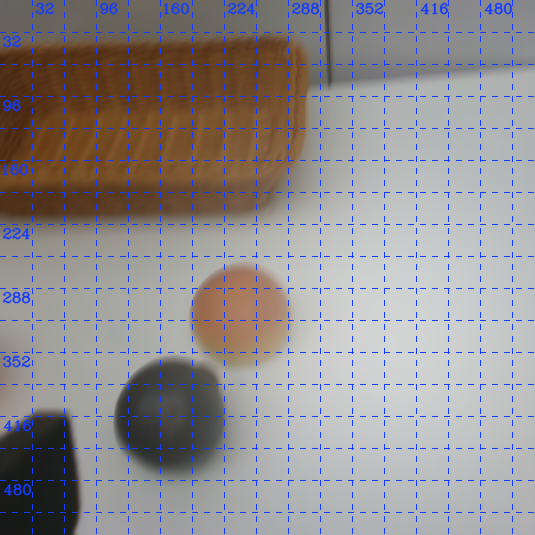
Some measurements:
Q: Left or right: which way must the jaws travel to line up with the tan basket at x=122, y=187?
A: left
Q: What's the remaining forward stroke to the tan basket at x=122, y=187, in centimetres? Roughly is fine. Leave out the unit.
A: 39
